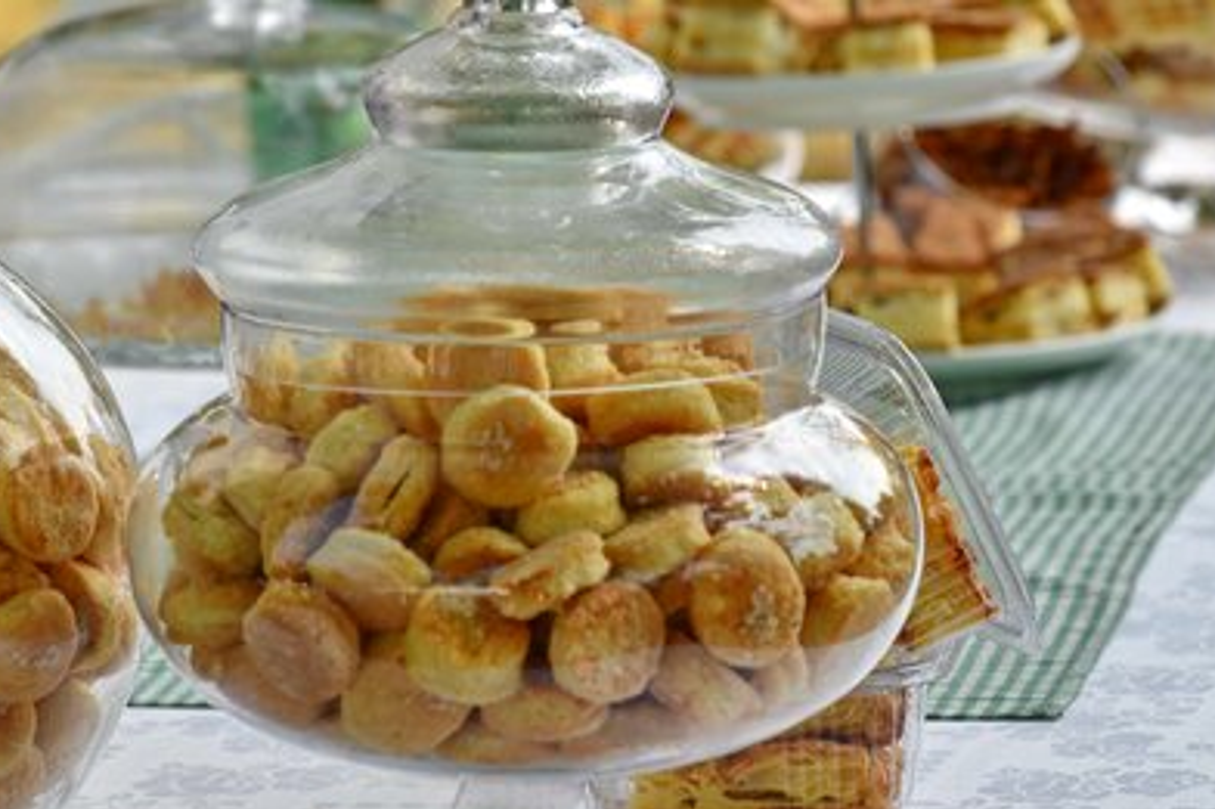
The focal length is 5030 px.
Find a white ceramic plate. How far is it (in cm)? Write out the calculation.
Pixel: (869, 94)
Endpoints: (686, 110), (1070, 63)
Size in pixels = √((1070 − 686)² + (110 − 63)²) = 387 px
True size ≈ 18.0 cm
Depth = focal length × true size / size in pixels = 5030 × 18.0 / 387 = 234.0 cm
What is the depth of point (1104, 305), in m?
2.30
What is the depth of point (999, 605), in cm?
160.0
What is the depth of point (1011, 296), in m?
2.27
